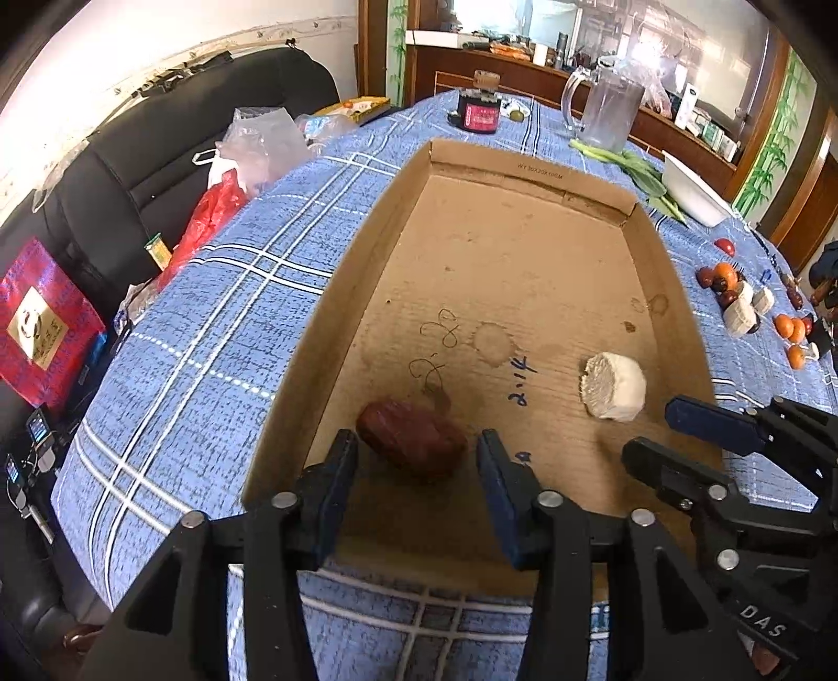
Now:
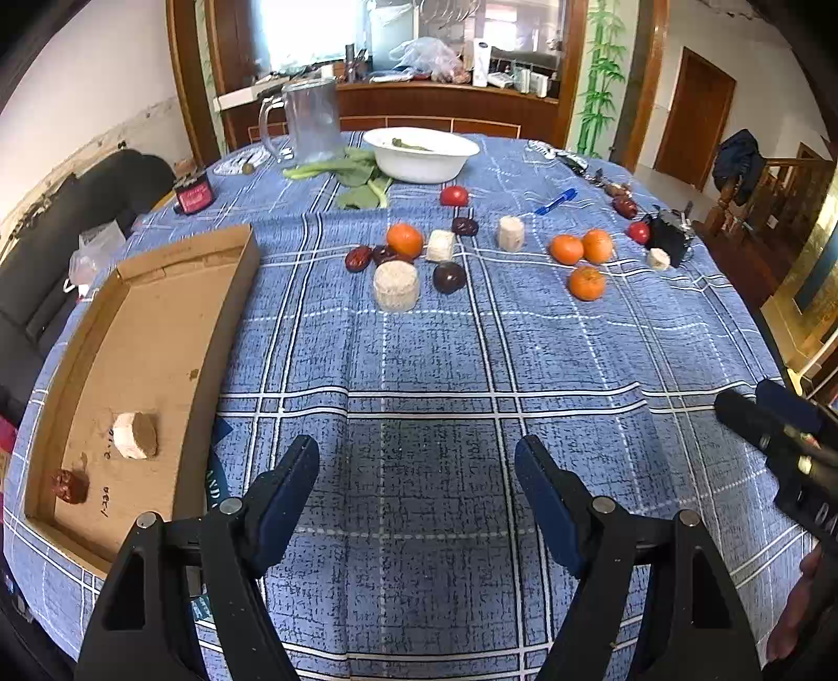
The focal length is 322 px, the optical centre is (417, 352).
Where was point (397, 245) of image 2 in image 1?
[727, 281]
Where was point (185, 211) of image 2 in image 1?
[466, 126]
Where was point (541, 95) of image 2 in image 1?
[727, 158]
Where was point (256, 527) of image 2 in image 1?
on the gripper
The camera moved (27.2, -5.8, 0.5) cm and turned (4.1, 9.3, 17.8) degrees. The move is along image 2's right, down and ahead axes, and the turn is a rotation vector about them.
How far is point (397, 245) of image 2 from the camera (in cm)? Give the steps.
In image 1: (727, 281)
Lens distortion: too large to triangulate
Estimated depth ~ 26.7 cm
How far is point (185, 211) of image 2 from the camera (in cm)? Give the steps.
In image 1: (466, 126)
Lens distortion: too large to triangulate
Estimated depth ~ 36.3 cm
